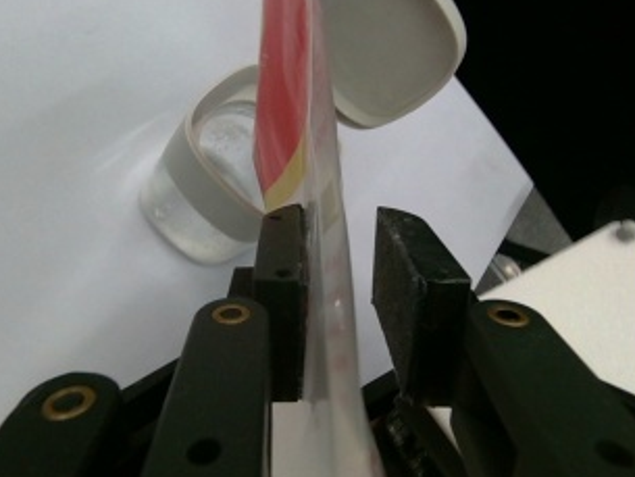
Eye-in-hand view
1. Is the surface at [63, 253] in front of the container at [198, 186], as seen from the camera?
no
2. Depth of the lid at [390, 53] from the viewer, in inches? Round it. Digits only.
8
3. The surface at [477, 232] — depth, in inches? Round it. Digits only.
17
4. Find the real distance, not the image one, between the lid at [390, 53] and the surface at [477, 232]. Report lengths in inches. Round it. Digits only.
11
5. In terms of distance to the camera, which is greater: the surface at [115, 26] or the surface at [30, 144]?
surface at [115, 26]
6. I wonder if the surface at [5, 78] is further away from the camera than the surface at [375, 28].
yes
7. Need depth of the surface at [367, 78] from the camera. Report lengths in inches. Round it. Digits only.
9
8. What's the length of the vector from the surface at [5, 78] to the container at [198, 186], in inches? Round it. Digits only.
6
